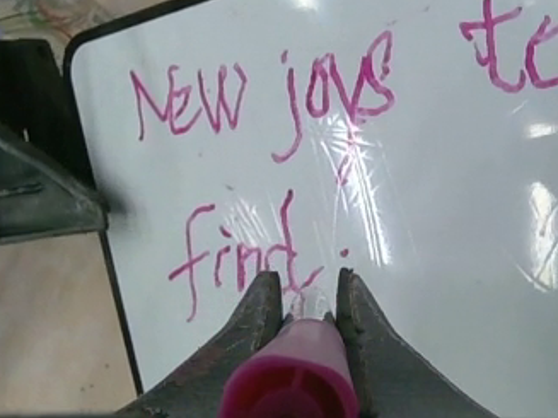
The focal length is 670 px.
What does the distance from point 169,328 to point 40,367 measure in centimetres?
19.0

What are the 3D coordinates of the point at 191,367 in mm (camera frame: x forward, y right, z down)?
(94, -12, 22)

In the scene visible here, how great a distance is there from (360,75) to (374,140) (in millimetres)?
24

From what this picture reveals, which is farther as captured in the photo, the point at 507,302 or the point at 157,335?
the point at 157,335

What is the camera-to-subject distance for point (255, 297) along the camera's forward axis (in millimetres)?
125

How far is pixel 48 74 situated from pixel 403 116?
22.2 centimetres

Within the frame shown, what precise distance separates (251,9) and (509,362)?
0.538ft

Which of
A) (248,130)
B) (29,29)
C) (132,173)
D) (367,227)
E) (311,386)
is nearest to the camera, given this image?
(311,386)

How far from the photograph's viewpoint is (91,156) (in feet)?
1.106

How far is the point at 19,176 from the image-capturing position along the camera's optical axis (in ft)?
1.049

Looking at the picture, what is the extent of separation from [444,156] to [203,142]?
4.34 inches

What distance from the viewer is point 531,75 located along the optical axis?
207mm

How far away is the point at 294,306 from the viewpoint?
0.280 meters

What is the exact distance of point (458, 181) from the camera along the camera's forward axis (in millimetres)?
227

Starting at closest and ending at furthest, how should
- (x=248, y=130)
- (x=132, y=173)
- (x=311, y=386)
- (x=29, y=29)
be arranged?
(x=311, y=386)
(x=248, y=130)
(x=132, y=173)
(x=29, y=29)

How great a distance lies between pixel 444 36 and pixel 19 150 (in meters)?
0.200

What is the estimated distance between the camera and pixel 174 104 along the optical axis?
297 mm

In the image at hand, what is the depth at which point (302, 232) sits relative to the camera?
0.885 ft

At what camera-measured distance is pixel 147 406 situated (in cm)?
8.0

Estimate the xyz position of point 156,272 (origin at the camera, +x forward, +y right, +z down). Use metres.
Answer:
(0.327, -0.058, 0.030)

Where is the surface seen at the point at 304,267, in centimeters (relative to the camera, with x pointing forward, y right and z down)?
(27.3, 1.1, 2.3)

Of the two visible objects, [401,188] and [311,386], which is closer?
[311,386]

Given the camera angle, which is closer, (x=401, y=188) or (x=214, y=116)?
(x=401, y=188)
